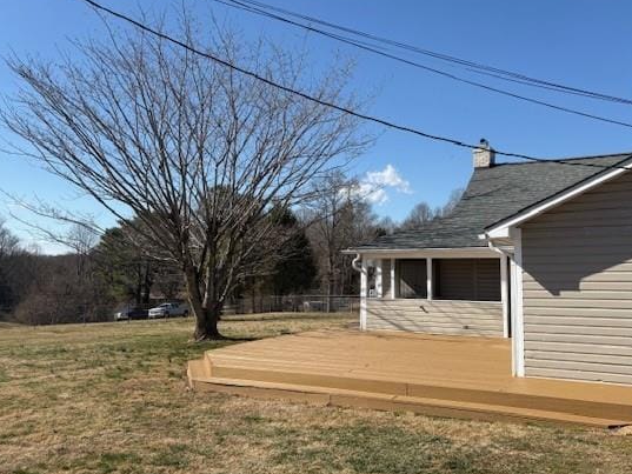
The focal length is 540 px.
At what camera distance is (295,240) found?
2043 cm

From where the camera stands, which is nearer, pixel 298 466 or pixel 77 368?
pixel 298 466

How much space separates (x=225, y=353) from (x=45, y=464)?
13.9 ft

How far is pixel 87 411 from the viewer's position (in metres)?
6.54

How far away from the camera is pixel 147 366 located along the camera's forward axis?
31.7 ft

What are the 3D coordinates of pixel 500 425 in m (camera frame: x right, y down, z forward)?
(1.95, 1.99, 5.65)

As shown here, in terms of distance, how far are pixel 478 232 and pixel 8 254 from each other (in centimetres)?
6143

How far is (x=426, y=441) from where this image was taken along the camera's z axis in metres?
5.15

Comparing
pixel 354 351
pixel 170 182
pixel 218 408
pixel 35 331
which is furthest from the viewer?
pixel 35 331

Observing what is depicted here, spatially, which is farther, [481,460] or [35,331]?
[35,331]

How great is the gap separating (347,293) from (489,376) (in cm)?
3966

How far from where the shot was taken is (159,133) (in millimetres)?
12006

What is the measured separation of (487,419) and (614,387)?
169 cm

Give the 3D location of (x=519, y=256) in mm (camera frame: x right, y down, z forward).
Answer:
(2666, 262, 6964)

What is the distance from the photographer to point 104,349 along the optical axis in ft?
40.1

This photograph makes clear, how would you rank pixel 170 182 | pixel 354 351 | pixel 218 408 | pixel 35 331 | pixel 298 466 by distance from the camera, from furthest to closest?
1. pixel 35 331
2. pixel 170 182
3. pixel 354 351
4. pixel 218 408
5. pixel 298 466

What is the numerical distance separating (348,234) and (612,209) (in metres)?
36.2

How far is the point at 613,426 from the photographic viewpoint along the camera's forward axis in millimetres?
5353

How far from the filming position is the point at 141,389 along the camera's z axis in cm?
771

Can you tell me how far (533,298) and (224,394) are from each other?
14.1 ft

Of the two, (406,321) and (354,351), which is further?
(406,321)

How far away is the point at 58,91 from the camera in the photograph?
39.4 feet

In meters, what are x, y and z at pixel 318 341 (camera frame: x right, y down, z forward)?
(0.05, 2.02, 10.44)
